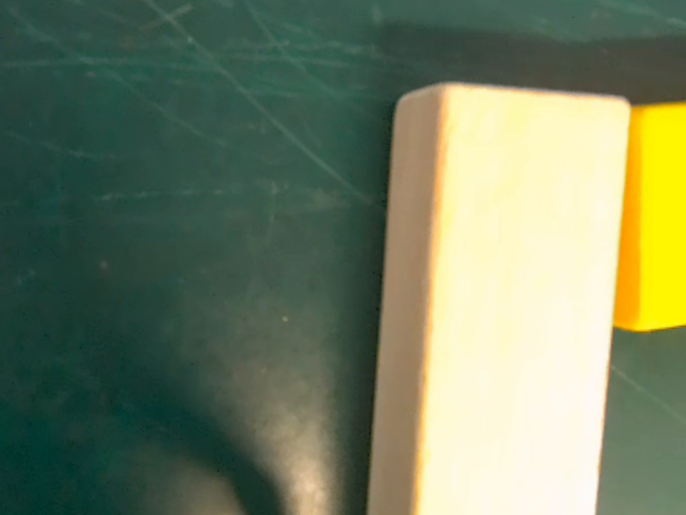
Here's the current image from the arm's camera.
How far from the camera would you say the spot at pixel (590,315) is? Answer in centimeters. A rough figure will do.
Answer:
~9 centimeters
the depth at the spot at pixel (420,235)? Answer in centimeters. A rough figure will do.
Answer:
~9 centimeters
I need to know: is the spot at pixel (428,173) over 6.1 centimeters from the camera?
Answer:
Yes
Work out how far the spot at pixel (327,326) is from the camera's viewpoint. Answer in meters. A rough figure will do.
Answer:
~0.10 meters
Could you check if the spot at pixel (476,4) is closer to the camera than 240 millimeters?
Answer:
Yes
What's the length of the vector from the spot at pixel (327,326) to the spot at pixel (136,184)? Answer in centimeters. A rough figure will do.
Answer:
~3 centimeters
